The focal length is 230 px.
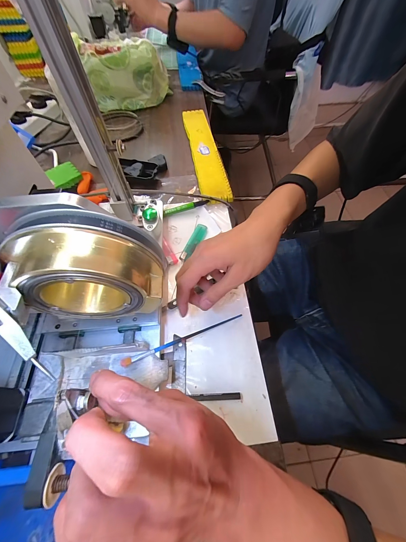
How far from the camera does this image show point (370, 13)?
101.5 cm

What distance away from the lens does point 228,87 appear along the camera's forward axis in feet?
2.787

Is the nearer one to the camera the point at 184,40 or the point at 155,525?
the point at 155,525

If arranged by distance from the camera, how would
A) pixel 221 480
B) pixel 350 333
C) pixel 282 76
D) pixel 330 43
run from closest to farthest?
pixel 221 480 → pixel 350 333 → pixel 282 76 → pixel 330 43

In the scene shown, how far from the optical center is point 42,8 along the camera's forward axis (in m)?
0.176

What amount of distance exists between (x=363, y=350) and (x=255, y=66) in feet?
3.466

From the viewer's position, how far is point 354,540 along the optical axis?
165 mm

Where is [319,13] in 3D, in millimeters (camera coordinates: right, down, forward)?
(377, -835, 670)

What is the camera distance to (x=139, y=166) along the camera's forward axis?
463 mm

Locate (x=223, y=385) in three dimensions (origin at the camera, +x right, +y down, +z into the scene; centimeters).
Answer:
(2.6, 13.9, 29.3)

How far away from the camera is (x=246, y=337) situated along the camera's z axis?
0.321 metres

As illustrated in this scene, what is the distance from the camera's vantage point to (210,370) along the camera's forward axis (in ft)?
0.992

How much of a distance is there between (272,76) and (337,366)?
994 millimetres

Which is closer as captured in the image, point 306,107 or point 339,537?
point 339,537

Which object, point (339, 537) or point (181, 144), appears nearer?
point (339, 537)

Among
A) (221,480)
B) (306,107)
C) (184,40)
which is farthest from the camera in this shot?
(306,107)

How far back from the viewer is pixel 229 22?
0.598m

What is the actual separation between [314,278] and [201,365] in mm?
281

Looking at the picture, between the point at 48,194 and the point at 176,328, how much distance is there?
22.6 centimetres

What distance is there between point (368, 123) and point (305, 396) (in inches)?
15.28

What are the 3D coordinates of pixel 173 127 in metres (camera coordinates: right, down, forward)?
(-0.077, -0.386, 0.587)

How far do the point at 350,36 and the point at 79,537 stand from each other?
73.17 inches

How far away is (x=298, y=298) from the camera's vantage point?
44.7 cm
